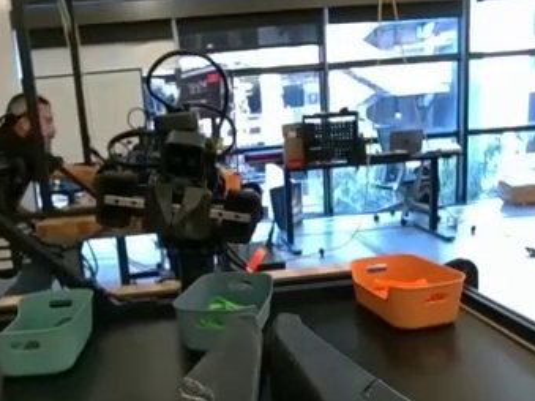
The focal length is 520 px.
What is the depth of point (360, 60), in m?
4.765
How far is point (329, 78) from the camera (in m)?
4.795
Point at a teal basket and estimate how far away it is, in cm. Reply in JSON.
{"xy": [223, 296], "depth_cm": 73.2}
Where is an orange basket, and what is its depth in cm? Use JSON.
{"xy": [403, 299], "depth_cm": 63.0}
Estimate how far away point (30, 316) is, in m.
0.690
